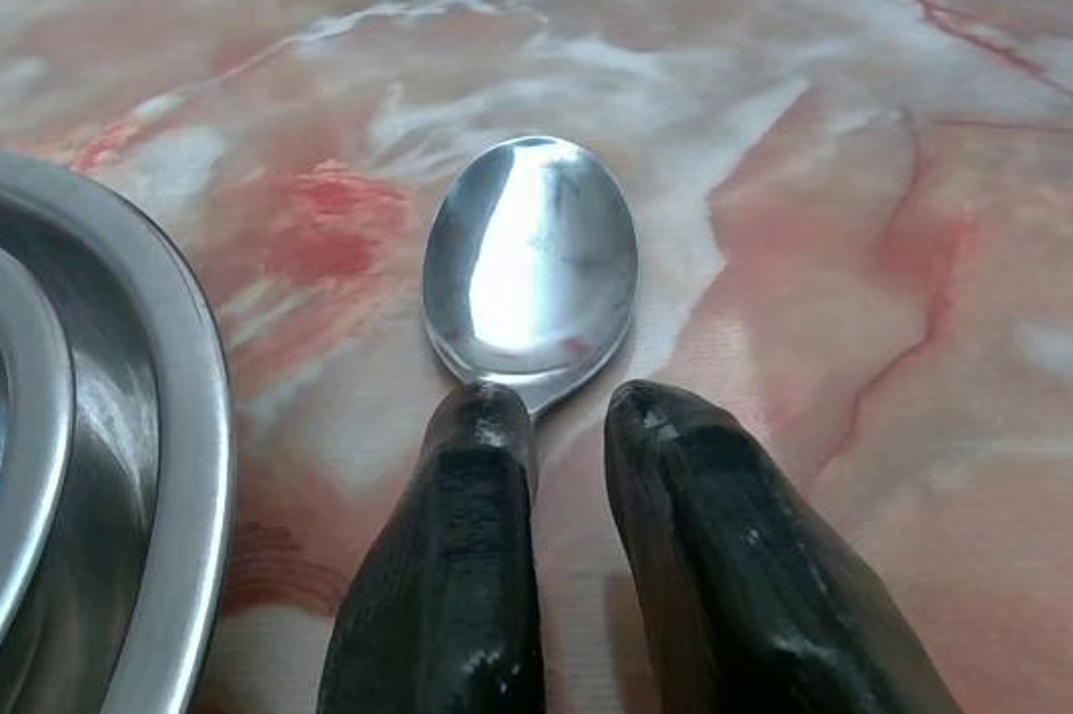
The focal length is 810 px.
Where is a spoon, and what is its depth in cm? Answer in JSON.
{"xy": [530, 265], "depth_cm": 15.1}
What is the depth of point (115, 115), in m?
0.228
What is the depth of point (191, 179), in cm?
20.1
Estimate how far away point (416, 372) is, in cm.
14.8
